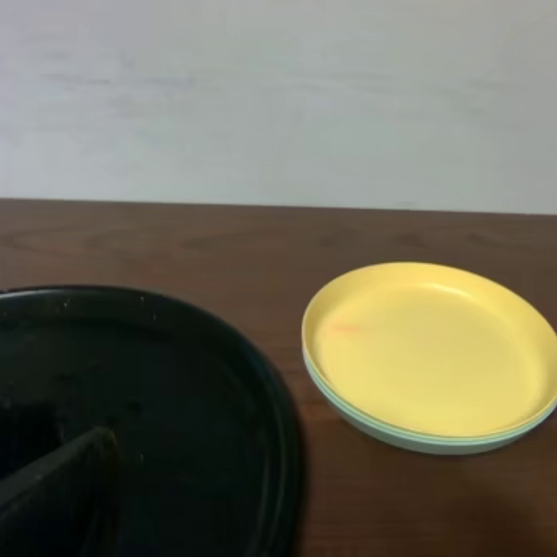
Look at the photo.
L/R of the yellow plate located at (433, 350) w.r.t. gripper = right
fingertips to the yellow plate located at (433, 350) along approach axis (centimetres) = 25
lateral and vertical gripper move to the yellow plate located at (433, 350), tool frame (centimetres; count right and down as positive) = 6, 14
